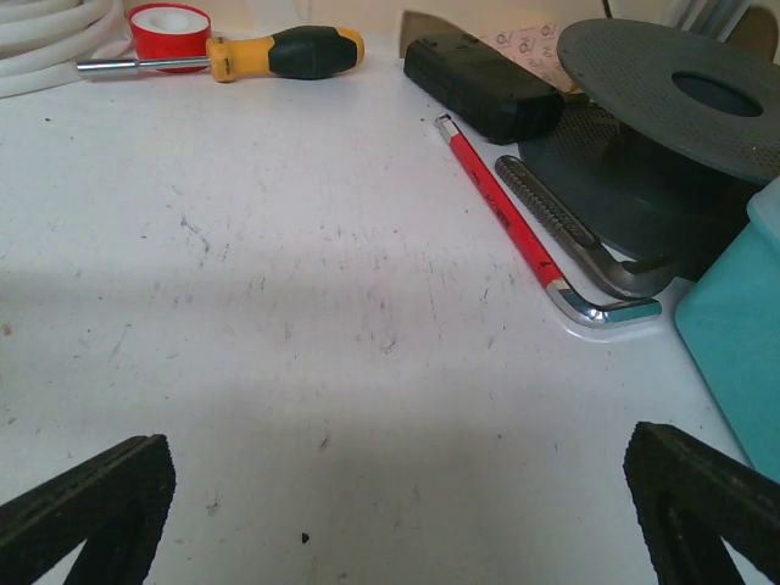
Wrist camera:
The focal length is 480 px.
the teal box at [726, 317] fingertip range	179 mm.
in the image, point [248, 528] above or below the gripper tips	Below.
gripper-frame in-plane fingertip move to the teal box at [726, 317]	142 mm right / 28 mm down.
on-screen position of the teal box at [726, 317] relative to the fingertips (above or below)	Above.
